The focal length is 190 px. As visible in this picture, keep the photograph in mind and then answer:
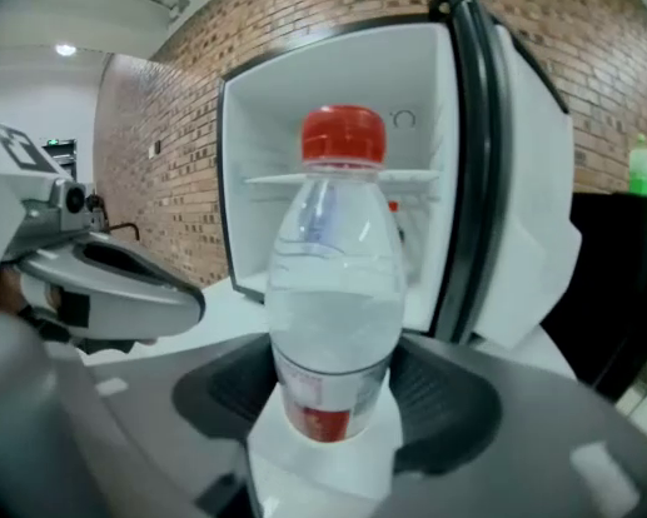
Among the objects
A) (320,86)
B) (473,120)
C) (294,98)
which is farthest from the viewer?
(294,98)

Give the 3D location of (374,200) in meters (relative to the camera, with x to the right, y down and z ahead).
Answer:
(0.017, -0.020, 0.061)

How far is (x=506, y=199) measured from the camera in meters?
0.131

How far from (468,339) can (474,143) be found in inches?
9.14

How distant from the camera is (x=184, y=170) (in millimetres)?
960

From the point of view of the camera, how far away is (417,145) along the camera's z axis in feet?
1.089

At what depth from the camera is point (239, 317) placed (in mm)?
374

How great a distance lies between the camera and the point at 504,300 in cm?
15.5

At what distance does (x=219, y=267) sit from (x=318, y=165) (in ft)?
3.941

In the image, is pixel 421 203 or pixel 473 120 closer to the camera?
pixel 473 120

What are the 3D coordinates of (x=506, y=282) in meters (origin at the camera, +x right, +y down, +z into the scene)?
(0.194, 0.028, 0.152)

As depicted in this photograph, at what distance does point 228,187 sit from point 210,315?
0.898 feet

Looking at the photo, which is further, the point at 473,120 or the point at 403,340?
the point at 473,120

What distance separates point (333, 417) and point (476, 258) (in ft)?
0.606

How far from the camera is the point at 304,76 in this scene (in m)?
0.249

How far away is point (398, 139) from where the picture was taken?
34.4 cm

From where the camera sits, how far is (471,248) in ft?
0.521
